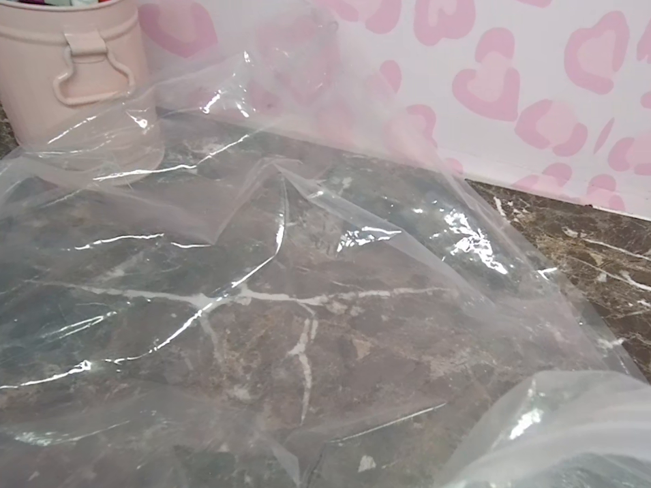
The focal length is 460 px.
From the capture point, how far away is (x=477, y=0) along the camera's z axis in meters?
0.390

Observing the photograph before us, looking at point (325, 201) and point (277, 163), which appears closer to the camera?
point (325, 201)

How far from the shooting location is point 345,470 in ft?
0.790

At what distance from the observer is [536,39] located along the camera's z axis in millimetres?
396

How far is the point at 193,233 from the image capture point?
13.96 inches

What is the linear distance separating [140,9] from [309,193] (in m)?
0.206

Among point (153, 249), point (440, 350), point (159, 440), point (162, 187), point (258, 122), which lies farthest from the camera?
point (258, 122)

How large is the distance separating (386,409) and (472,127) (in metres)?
0.297

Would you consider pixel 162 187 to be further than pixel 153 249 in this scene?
Yes

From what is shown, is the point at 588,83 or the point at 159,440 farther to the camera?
the point at 588,83

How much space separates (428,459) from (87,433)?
177 mm

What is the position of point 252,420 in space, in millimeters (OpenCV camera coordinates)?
(-39, 93, 259)

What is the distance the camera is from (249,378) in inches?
10.93

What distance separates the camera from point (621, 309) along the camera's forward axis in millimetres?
344

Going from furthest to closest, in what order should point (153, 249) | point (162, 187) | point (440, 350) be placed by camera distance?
point (162, 187) → point (153, 249) → point (440, 350)

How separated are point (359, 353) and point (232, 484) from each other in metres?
0.103

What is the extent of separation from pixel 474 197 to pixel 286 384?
0.842 feet

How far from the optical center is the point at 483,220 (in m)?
0.406

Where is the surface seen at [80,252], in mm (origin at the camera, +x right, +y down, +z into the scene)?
(-150, 8, 332)

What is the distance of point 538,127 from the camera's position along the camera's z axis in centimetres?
44.0

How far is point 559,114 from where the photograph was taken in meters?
0.427

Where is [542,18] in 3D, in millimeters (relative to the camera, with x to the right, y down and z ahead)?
(186, -180, 386)

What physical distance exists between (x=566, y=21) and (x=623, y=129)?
11.9cm
